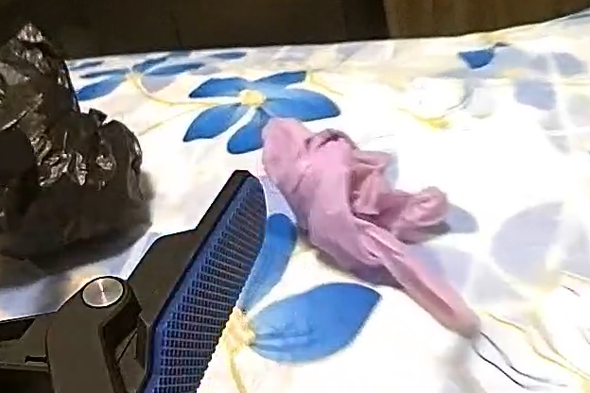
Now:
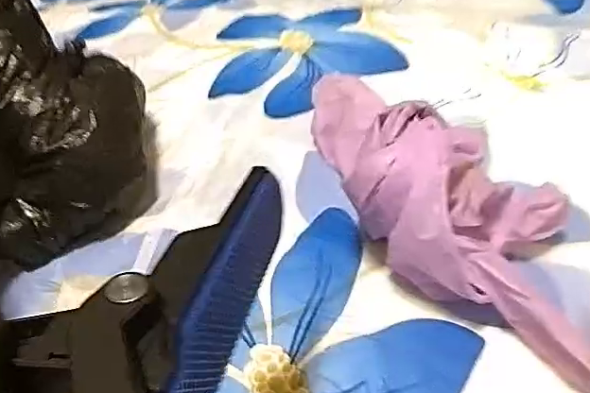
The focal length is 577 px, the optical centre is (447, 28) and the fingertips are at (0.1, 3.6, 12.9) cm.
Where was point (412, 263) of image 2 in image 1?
[325, 236]
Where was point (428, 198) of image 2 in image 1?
[333, 189]
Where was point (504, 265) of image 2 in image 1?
[397, 243]
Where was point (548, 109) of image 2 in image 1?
[450, 141]
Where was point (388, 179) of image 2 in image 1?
[305, 178]
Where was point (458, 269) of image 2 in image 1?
[355, 238]
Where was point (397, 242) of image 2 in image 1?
[314, 223]
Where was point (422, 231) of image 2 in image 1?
[328, 209]
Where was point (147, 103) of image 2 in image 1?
[136, 147]
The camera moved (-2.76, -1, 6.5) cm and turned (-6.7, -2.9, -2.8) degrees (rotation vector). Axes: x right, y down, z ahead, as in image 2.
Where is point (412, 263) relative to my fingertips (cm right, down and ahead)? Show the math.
Match in image 1: (325, 236)
Lens distortion: noticeable, but triangulation still works here
With the camera's turn undone = (325, 236) rotated by (6.7, 2.9, 2.8) degrees = (351, 156)
Shift in y = 156 - 263 = -107 px
Pixels from centre = 156 - 28 = 128 px
Depth = (focal length × move down - pixels from centre × move ahead) / shift = (577 × (-1) - 128 × 6.5) / (-107) = (-577 - 832) / (-107) = -1409 / (-107) = 13.2 cm
Right of the camera ≈ -0.9 cm
Down from the camera ≈ 5.7 cm
From the fingertips = (right, down, depth) - fingertips = (-0.9, 5.7, 13.2) - (0.1, 3.6, 12.9) = (-1.0, 2.1, 0.3) cm
Between the fingers? no
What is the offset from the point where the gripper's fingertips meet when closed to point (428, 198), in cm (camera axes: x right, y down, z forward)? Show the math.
Match in image 1: (333, 189)
Lens distortion: small
With the camera's turn undone = (333, 189) rotated by (6.7, 2.9, 2.8) degrees = (360, 112)
Shift in y = 112 - 198 = -86 px
Pixels from centre = 112 - 28 = 84 px
Depth = (focal length × move down - pixels from centre × move ahead) / shift = (577 × (-1) - 84 × 6.5) / (-86) = (-577 - 546) / (-86) = -1123 / (-86) = 13.1 cm
Right of the camera ≈ -0.4 cm
Down from the camera ≈ 4.0 cm
From the fingertips = (right, down, depth) - fingertips = (-0.4, 4.0, 13.1) - (0.1, 3.6, 12.9) = (-0.5, 0.4, 0.2) cm
Between the fingers? yes
